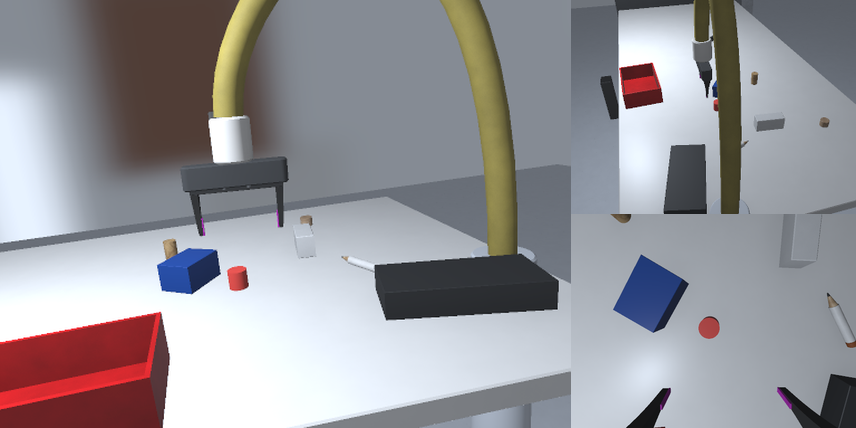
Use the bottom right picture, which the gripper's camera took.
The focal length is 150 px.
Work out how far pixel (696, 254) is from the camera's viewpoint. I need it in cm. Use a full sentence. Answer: Relative to the camera, pixel (696, 254) sits at a depth of 24.1cm.
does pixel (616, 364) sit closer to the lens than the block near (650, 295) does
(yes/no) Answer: No.
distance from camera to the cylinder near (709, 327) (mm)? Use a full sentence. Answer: The range from the camera to the cylinder near (709, 327) is 223mm.
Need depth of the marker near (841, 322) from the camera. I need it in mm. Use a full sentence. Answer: Measured from the camera, the marker near (841, 322) is 234mm away.
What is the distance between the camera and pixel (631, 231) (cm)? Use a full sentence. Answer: Relative to the camera, pixel (631, 231) sits at a depth of 24.0cm.
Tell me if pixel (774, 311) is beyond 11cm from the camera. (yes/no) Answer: Yes.
